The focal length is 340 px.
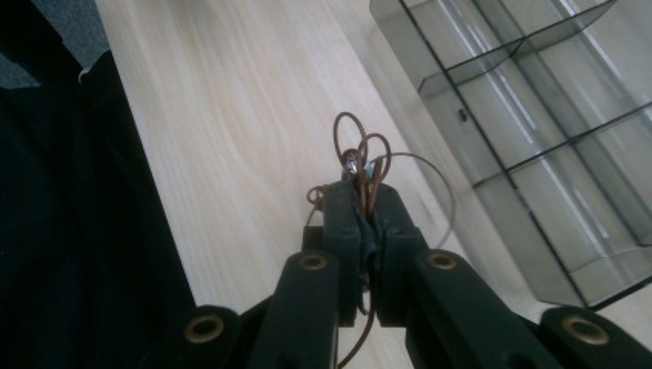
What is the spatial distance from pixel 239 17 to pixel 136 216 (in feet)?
0.531

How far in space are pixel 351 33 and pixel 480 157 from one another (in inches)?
4.44

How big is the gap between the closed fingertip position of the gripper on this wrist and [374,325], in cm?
8.4

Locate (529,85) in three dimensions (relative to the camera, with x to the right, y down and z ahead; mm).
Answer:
(120, -58, 195)

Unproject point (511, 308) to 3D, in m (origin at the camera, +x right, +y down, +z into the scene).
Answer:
(0.093, 0.062, 0.166)

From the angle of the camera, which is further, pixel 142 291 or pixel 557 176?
pixel 142 291

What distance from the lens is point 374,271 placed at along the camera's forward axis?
0.084 m

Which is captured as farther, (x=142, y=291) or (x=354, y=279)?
(x=142, y=291)

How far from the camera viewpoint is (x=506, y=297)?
0.549 ft

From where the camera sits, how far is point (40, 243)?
0.197 meters

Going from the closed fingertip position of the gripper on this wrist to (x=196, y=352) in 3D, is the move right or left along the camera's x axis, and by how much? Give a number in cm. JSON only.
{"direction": "left", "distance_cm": 2.8}

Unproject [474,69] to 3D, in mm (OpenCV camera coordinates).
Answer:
(84, -65, 188)

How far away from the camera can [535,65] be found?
19.8 cm

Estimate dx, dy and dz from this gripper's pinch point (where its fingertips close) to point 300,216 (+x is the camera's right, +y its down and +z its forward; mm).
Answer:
(-22, 11, 68)

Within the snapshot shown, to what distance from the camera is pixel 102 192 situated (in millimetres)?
245

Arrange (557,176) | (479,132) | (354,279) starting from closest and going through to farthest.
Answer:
(354,279) → (479,132) → (557,176)

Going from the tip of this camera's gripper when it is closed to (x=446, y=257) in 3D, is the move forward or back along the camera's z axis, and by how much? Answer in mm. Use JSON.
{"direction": "back", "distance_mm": 39}

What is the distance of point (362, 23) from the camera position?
211 mm

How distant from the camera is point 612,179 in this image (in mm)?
181

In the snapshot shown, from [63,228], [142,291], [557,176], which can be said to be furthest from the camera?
[142,291]

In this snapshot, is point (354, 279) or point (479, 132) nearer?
point (354, 279)

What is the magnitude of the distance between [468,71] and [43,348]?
285 millimetres

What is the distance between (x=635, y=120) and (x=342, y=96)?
168 mm

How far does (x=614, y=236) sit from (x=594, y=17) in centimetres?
12.5

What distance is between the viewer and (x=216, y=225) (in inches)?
7.11

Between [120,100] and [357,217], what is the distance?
280 mm

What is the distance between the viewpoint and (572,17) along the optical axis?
7.23 inches
